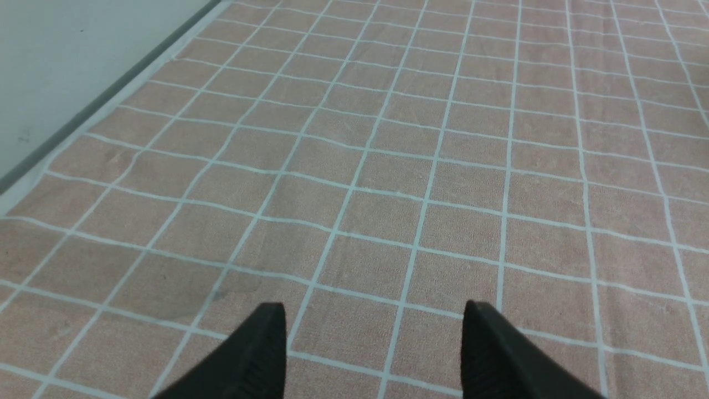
Between the spot at pixel column 487, row 294 and the spot at pixel column 514, row 86, the one lying at greater depth is the spot at pixel column 514, row 86.
The camera is separated from the spot at pixel column 440, row 113 by 37.3 centimetres.
Seen from the camera, the spot at pixel column 184, row 136 lies at a depth of 34.9 centimetres.
